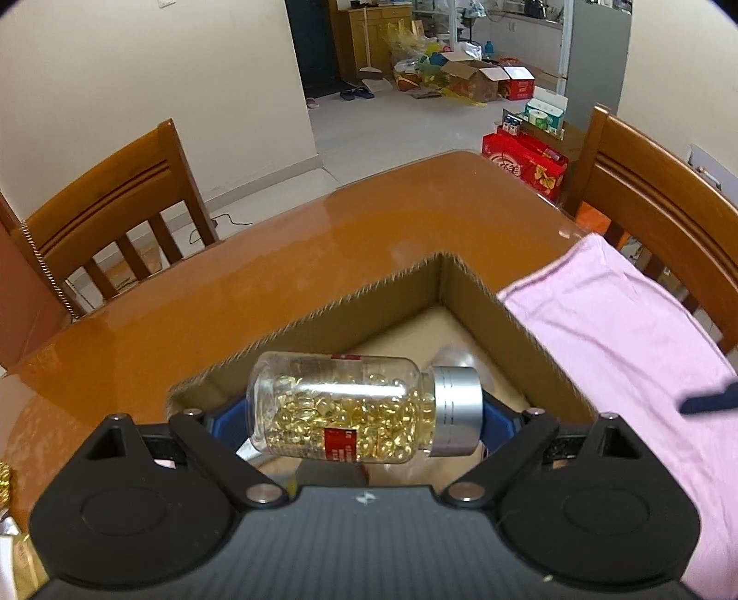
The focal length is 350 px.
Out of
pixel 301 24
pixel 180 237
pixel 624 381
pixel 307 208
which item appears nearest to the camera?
pixel 624 381

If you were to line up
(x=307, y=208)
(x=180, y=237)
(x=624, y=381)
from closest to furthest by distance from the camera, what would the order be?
(x=624, y=381), (x=307, y=208), (x=180, y=237)

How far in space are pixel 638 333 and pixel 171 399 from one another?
0.433 metres

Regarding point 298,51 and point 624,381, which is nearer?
point 624,381

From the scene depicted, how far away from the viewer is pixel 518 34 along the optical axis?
9.267 feet

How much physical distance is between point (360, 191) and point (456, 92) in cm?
288.5

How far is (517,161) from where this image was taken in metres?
1.329

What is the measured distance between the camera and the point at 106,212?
48.2cm

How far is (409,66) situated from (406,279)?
3.498 metres

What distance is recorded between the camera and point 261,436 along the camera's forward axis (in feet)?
0.375

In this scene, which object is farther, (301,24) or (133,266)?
(301,24)

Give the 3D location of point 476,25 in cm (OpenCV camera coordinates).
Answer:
(134.5, -343.2, 291.4)

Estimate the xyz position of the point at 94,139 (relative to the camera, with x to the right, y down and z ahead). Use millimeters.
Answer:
(-1357, -856, 1158)

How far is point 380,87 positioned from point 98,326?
3409 millimetres

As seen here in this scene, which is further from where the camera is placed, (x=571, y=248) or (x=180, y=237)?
(x=180, y=237)

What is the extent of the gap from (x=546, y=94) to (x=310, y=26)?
2.605 meters

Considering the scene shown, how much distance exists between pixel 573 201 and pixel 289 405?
0.540 meters

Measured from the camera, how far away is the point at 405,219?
41.5 cm

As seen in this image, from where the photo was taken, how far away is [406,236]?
395 millimetres

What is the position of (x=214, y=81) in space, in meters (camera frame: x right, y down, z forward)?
(-0.756, -1.146, 1.320)

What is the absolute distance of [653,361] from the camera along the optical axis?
25.3cm

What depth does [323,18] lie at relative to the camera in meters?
2.539

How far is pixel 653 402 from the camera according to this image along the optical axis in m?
0.230
